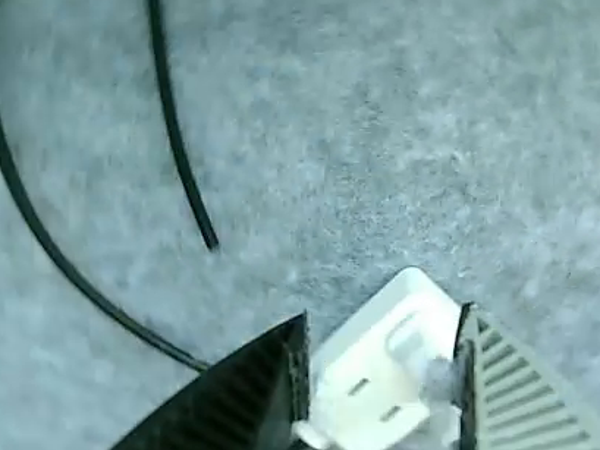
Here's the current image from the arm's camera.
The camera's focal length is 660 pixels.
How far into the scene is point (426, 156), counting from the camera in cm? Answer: 16.9 centimeters
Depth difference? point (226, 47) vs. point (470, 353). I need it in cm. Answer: 4.9 centimeters
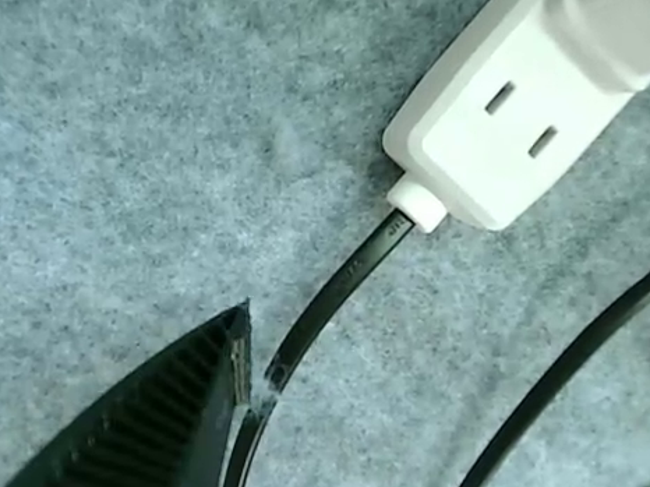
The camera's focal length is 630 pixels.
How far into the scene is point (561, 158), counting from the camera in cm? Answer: 12.0 centimeters
